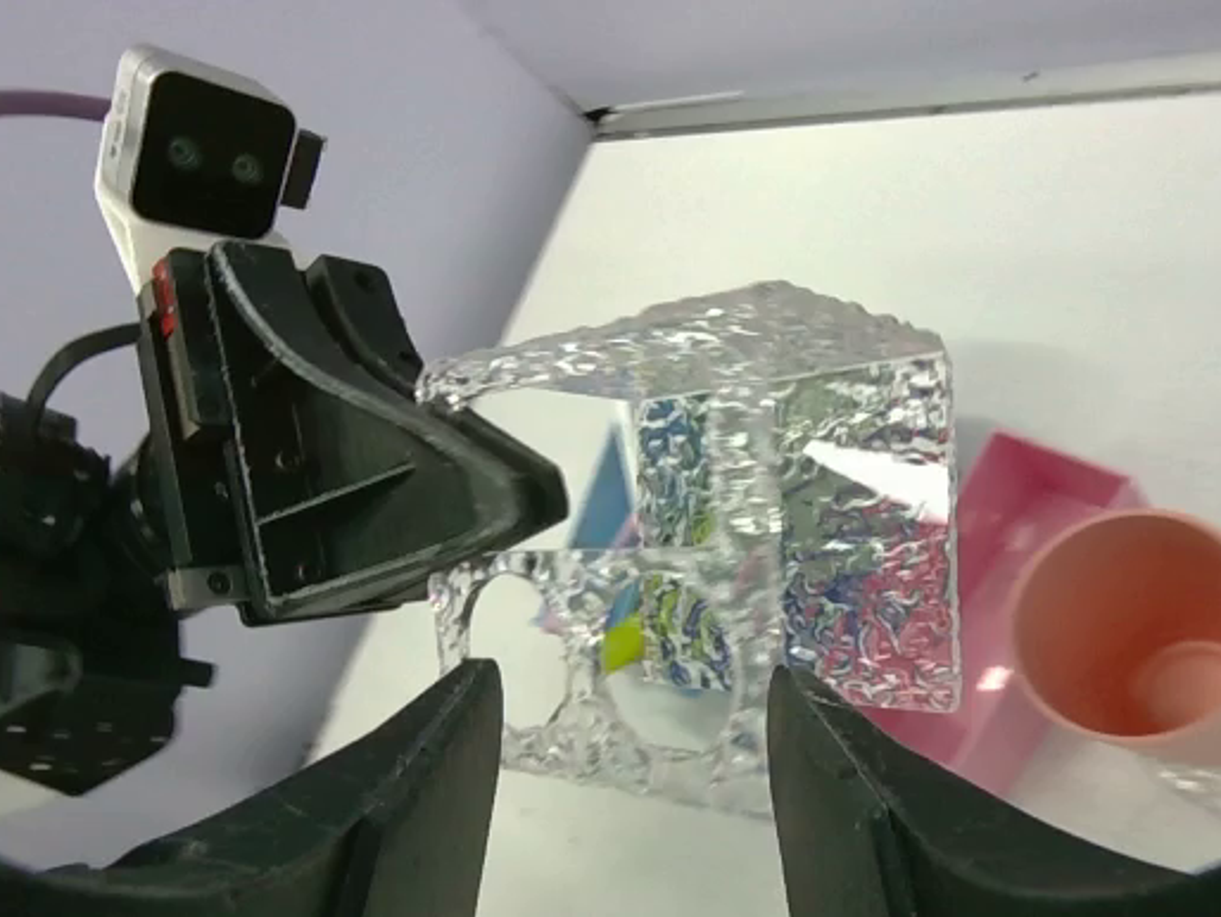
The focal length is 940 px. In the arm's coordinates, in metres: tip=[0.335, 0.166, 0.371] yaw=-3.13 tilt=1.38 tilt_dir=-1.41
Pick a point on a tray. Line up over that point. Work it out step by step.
Tray: at (725, 500)
Going straight down, the gripper lands at: (1163, 898)
Offset right in the picture ~ 0.003 m
Offset up in the picture ~ 0.045 m
Picture right, in the arm's axes = (cos(yaw), sin(yaw)) = (cos(-3.13), sin(-3.13)) = (-1.000, -0.012)
Picture up, in the arm's axes = (-sin(yaw), cos(yaw)) = (0.012, -1.000)
Move = offset right * picture right + offset up * picture up = 0.003 * (-1.000, -0.012) + 0.045 * (0.012, -1.000) = (-0.002, -0.045) m
Goal = tip + move = (0.335, 0.166) + (-0.002, -0.045) = (0.333, 0.121) m
Length of the move = sqrt((-0.002)**2 + (-0.045)**2) = 0.045 m
Lined up before moving (within 0.02 m)? 0.045 >= 0.02, so no
